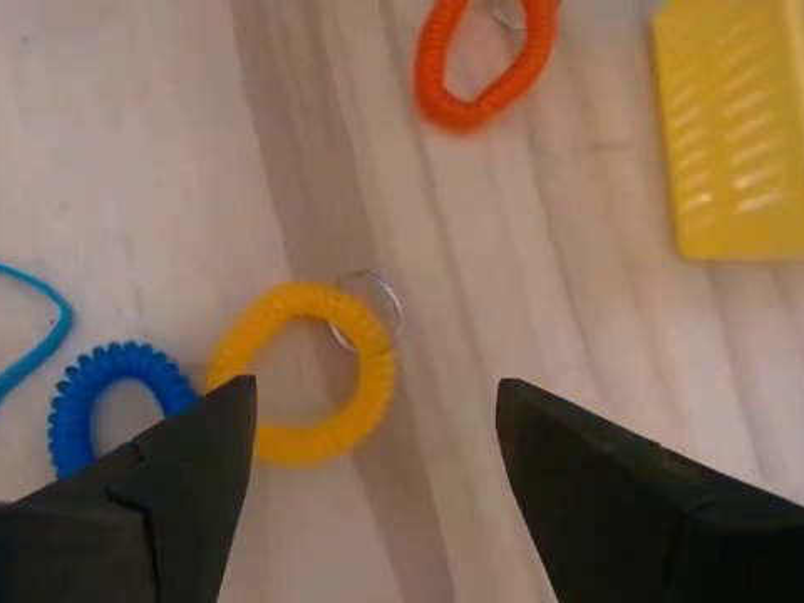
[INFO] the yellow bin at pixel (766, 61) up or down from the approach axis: up
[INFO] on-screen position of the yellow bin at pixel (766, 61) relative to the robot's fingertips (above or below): above
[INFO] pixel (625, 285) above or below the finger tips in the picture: above
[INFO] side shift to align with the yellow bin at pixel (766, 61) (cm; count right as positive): 10.3
